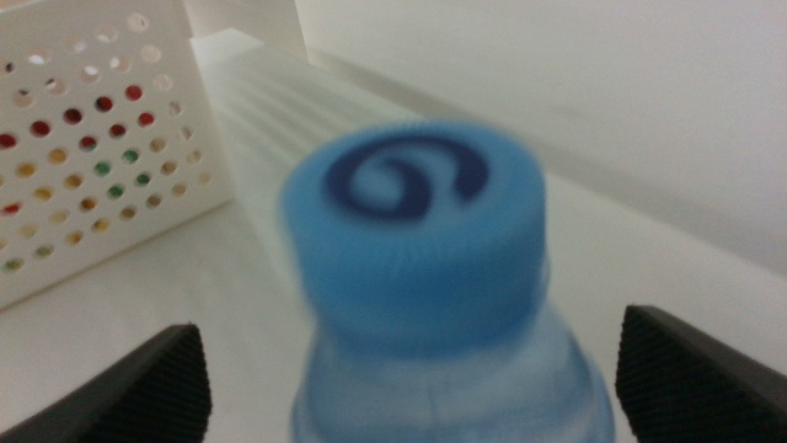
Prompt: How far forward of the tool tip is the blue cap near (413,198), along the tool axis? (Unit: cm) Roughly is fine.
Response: About 21cm along the axis.

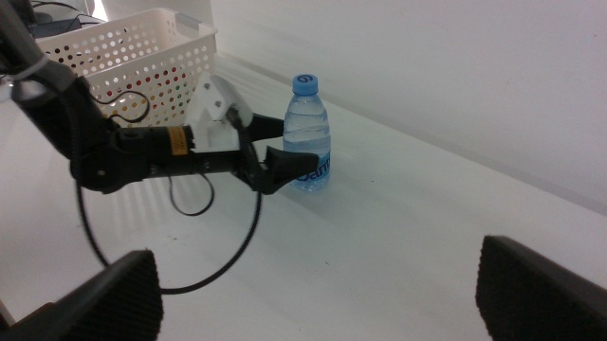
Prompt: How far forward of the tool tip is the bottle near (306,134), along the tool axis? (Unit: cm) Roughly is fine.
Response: About 43cm along the axis.

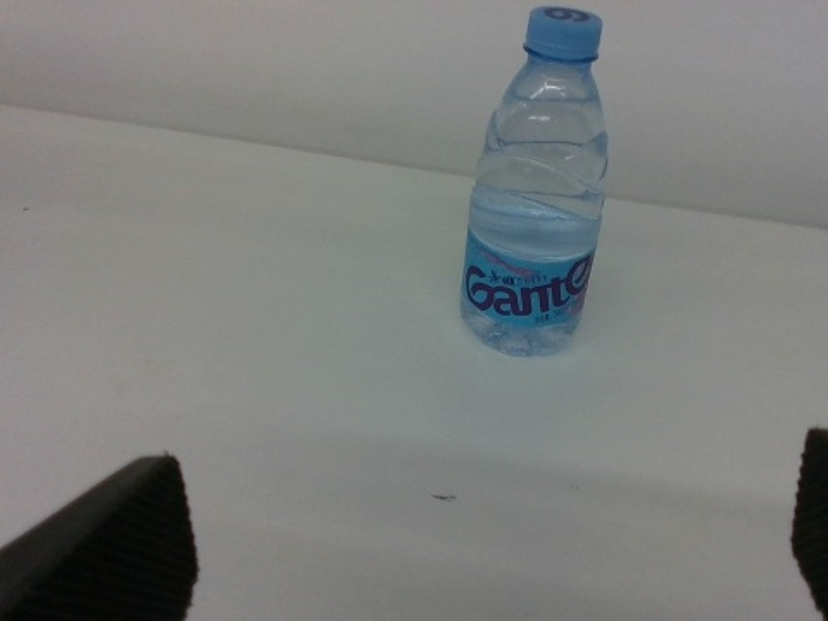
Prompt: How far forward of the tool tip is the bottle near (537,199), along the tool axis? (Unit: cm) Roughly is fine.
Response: About 24cm along the axis.

